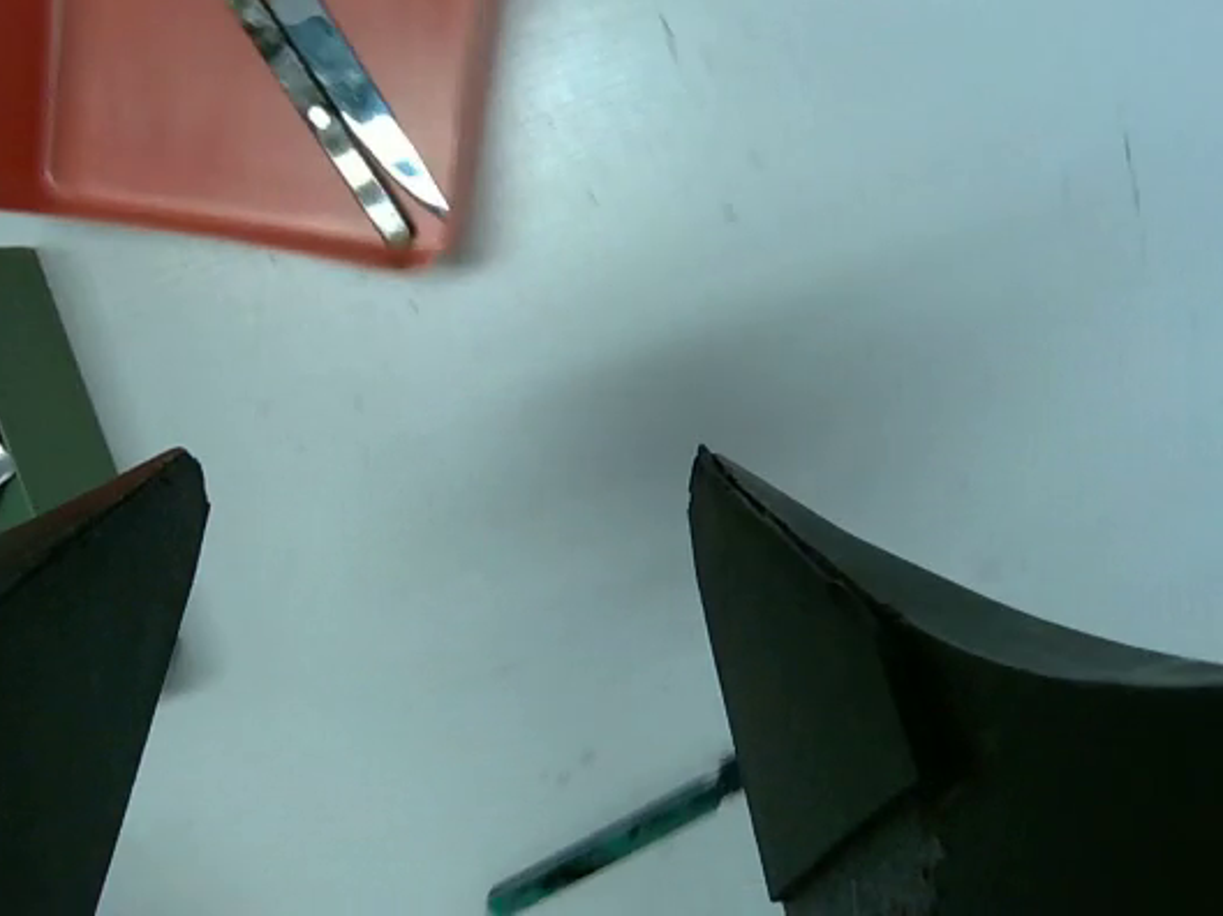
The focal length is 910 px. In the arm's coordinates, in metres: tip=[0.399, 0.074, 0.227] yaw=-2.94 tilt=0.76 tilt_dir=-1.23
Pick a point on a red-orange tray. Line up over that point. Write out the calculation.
Red-orange tray: at (109, 93)
Where the gripper would land: (541, 341)
Offset right in the image ≈ -0.175 m
Offset up in the image ≈ 0.098 m
Image right, in the arm's axes = (cos(yaw), sin(yaw)) = (cos(-2.94), sin(-2.94)) = (-0.980, -0.200)
Image up, in the arm's axes = (-sin(yaw), cos(yaw)) = (0.200, -0.980)
Move = offset right * image right + offset up * image up = -0.175 * (-0.980, -0.200) + 0.098 * (0.200, -0.980) = (0.191, -0.061) m
New position = tip + move = (0.399, 0.074) + (0.191, -0.061) = (0.590, 0.013) m
Length of the move = sqrt(0.191^2 + (-0.061)^2) = 0.201 m
Lined up before moving (within 0.02 m)? 0.201 >= 0.02, so no
